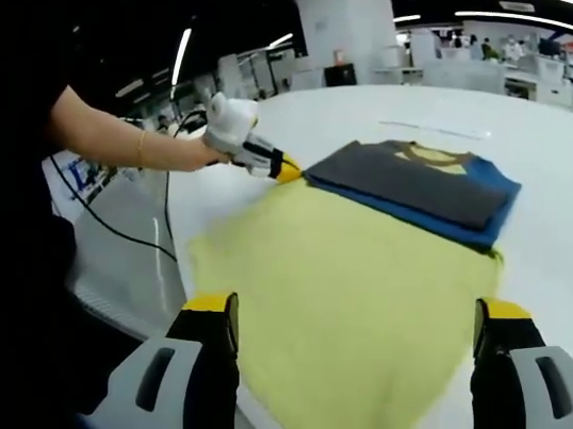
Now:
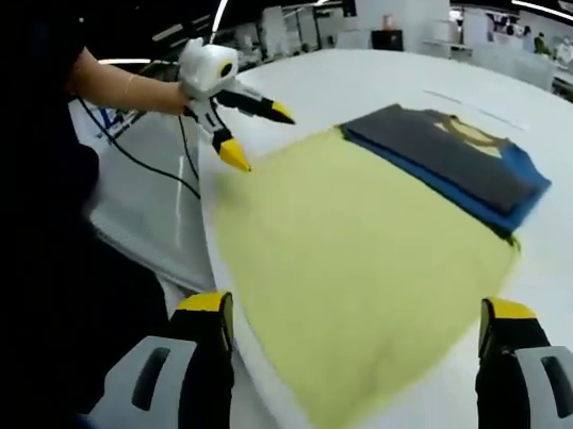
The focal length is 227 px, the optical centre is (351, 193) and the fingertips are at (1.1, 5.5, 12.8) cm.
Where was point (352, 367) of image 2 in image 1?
[358, 407]
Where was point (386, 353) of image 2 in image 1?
[390, 388]
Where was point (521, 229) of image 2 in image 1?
[500, 240]
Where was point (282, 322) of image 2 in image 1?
[278, 376]
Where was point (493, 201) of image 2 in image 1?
[465, 220]
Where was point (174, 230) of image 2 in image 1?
[159, 299]
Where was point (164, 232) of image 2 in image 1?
[149, 302]
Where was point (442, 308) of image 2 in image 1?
[435, 335]
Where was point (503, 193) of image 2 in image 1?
[473, 209]
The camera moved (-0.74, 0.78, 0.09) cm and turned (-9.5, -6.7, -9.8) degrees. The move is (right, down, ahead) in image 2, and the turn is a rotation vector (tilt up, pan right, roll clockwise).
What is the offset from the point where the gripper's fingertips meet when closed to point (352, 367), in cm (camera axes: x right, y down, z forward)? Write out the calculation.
Match in image 1: (358, 407)
Lens distortion: too large to triangulate
Estimated depth ≈ 12.7 cm
Right of the camera ≈ 0.1 cm
Down from the camera ≈ 12.5 cm
From the fingertips = (right, down, depth) - fingertips = (0.1, 12.5, 12.7) - (1.1, 5.5, 12.8) = (-1.0, 7.0, -0.1) cm
Would the fingertips close on that exact spot? no
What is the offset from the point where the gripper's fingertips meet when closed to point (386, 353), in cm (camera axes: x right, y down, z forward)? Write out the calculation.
Match in image 1: (390, 388)
Lens distortion: too large to triangulate
Estimated depth ≈ 13.3 cm
Right of the camera ≈ 2.5 cm
Down from the camera ≈ 11.6 cm
From the fingertips = (right, down, depth) - fingertips = (2.5, 11.6, 13.3) - (1.1, 5.5, 12.8) = (1.4, 6.1, 0.5) cm
Would the fingertips close on that exact spot? no
